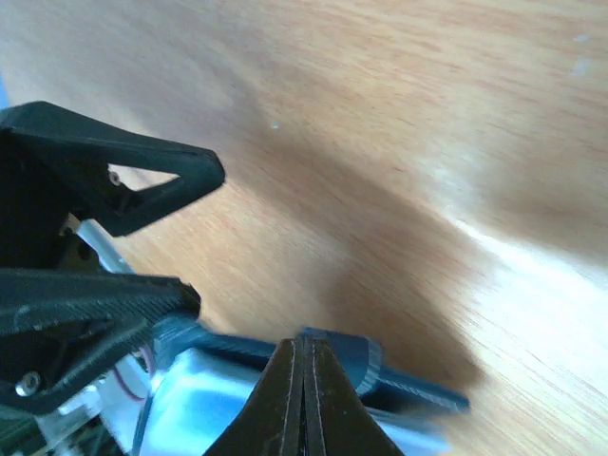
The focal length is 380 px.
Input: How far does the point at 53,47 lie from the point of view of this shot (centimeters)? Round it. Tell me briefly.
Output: The point at 53,47 is at a depth of 29 centimeters.
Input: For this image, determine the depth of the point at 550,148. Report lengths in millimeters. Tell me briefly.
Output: The distance between the lens and the point at 550,148 is 90 millimeters.
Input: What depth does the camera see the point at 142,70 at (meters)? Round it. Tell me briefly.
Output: The camera is separated from the point at 142,70 by 0.21 meters.
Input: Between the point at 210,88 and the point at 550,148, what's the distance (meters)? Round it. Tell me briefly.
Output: Taking depth into account, the point at 210,88 and the point at 550,148 are 0.14 meters apart.
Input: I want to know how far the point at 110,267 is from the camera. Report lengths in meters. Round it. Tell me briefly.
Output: From the lens, the point at 110,267 is about 0.38 meters away.
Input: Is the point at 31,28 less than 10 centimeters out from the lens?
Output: nope
